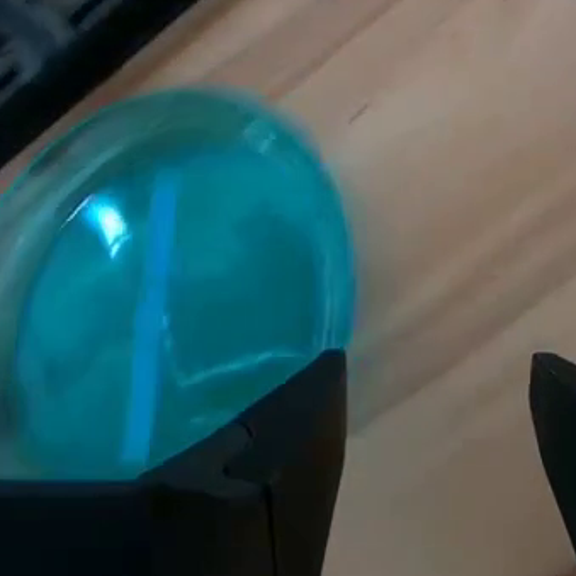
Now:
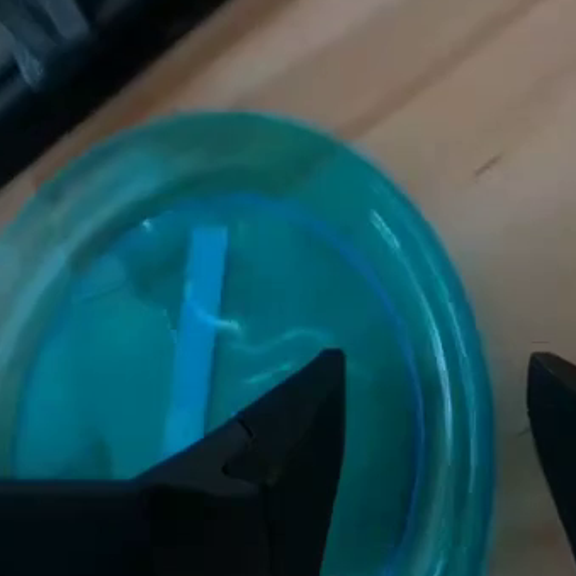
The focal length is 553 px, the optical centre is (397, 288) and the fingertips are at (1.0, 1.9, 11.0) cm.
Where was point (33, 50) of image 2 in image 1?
[33, 54]
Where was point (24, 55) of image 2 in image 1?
[25, 61]
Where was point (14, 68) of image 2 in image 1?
[11, 75]
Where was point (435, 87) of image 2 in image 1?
[325, 66]
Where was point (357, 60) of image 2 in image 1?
[272, 50]
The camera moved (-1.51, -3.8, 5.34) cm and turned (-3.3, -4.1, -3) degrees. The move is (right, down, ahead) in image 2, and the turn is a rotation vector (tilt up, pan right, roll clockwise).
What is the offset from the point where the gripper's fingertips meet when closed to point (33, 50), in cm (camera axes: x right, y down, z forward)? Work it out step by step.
Match in image 1: (33, 54)
Lens distortion: small
Without the rotation = (33, 54) rotated by (3.3, 4.1, 3) degrees = (92, 9)
Parallax in x = 92 - 33 = 59 px
Pixels from centre = 92 - 397 = -305 px
Depth = (focal length × move right - pixels from centre × move ahead) / parallax = (553 × (-1.51) - (-305) × 5.34) / 59 = (-835.03 - (-1628.7)) / 59 = 793.67 / 59 = 13.5 cm
Right of the camera = (x - centre x) × depth / focal length = (33 - 397) × 13.5 / 553 = -8.9 cm
Down from the camera = (y - centre y) × depth / focal length = (50 - 288) × 13.5 / 553 = -5.8 cm
From the fingertips = (right, down, depth) - fingertips = (-8.9, -5.8, 13.5) - (1.0, 1.9, 11.0) = (-9.9, -7.7, 2.5) cm
If I closed now, would that point be between the fingertips? no
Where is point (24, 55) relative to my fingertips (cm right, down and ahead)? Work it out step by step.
Match in image 1: (25, 61)
Lens distortion: small
Without the rotation = (25, 61) rotated by (3.3, 4.1, 3) degrees = (84, 16)
Parallax in x = 84 - 24 = 60 px
Pixels from centre = 84 - 397 = -313 px
Depth = (focal length × move right - pixels from centre × move ahead) / parallax = (553 × (-1.51) - (-313) × 5.34) / 60 = (-835.03 - (-1671.42)) / 60 = 836.39 / 60 = 13.9 cm
Right of the camera ≈ -9.5 cm
Down from the camera ≈ -6.0 cm
From the fingertips = (right, down, depth) - fingertips = (-9.5, -6.0, 13.9) - (1.0, 1.9, 11.0) = (-10.5, -7.9, 2.9) cm
If I closed now, would that point be between the fingertips? no
